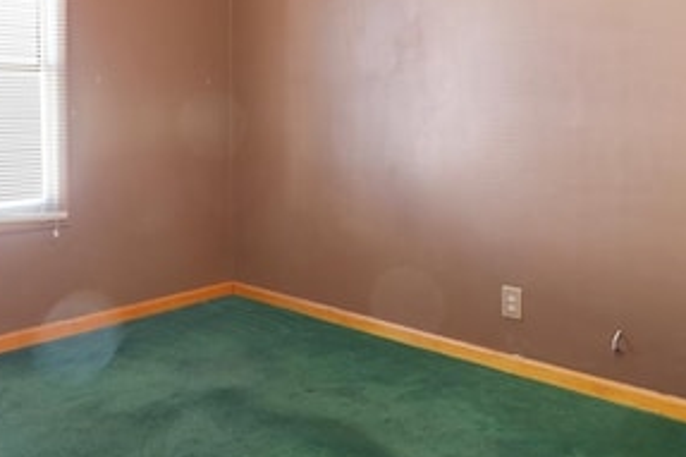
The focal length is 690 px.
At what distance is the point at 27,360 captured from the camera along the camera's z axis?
340 cm

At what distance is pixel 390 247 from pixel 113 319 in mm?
1649

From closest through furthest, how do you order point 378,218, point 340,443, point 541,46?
1. point 340,443
2. point 541,46
3. point 378,218

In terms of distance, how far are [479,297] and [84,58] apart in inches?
96.9

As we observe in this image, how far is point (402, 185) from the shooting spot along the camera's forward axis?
3886mm

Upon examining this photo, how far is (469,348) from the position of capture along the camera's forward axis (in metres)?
3.72

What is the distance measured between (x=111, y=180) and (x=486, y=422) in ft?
7.68

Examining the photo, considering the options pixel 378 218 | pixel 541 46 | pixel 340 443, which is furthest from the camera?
pixel 378 218

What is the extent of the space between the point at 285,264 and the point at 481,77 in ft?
5.71

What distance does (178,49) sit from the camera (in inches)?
165

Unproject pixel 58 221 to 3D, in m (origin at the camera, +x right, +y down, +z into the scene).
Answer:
(-1.57, -0.04, 3.68)

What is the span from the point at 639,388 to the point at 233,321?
6.81ft

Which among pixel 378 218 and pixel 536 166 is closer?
pixel 536 166

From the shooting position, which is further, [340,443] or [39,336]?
[39,336]

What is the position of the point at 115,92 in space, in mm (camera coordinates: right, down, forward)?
(-1340, -798, 3875)

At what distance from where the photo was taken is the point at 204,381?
10.8 ft

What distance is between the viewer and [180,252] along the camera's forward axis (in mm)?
4412

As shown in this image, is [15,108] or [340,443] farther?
[15,108]

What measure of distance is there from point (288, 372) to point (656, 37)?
2186 millimetres

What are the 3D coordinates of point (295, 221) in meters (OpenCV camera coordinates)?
(-0.32, -0.06, 4.40)

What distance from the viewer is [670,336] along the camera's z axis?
10.4 ft

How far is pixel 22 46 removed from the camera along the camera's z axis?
11.2 ft

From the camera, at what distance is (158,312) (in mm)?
4276
